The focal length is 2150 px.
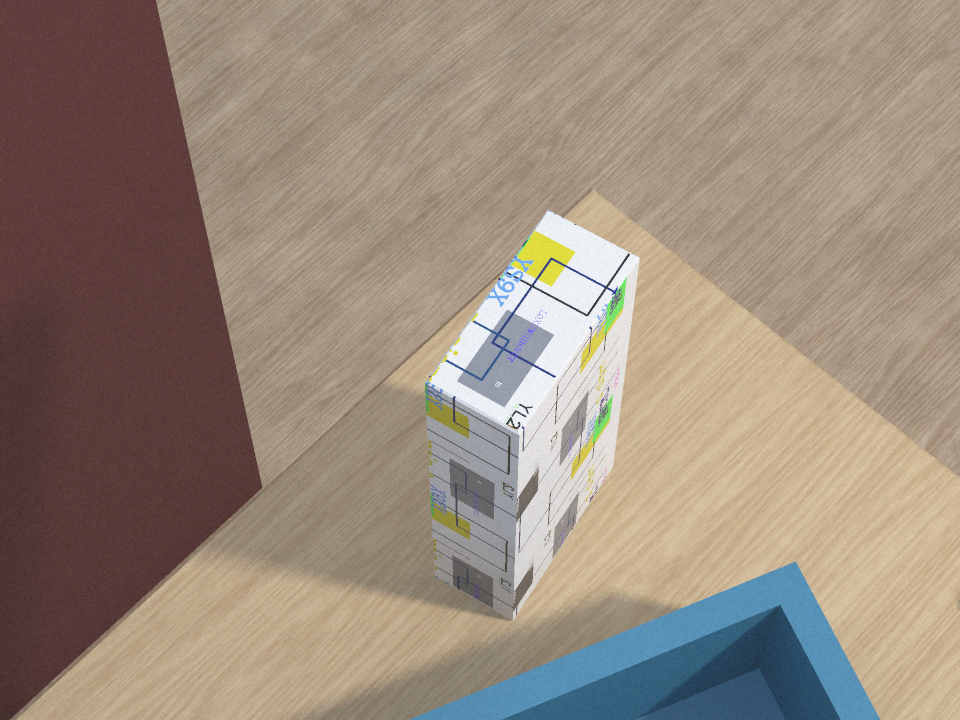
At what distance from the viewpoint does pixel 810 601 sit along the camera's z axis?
2.718 feet

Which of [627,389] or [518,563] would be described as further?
[627,389]

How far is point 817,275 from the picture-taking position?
2.00 m

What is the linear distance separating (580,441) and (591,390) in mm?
36

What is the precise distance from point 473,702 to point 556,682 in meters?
0.03

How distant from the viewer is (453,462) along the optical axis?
2.620ft

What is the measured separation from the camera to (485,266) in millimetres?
2010

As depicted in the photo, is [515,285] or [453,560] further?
[453,560]

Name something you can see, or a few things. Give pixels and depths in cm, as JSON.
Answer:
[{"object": "box", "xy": [528, 412], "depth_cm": 74.8}]

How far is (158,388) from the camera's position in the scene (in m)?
1.62

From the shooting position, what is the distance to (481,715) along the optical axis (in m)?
0.81

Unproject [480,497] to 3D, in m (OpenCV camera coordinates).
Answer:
(0.000, 0.052, 0.811)

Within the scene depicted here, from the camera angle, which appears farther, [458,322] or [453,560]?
[458,322]

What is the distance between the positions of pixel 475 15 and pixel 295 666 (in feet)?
4.39

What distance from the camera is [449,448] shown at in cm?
79.0

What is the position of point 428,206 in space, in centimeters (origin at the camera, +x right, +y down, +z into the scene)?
(-4.9, -14.6, 204.1)

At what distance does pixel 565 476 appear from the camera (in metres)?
0.85

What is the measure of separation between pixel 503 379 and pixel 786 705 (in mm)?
213
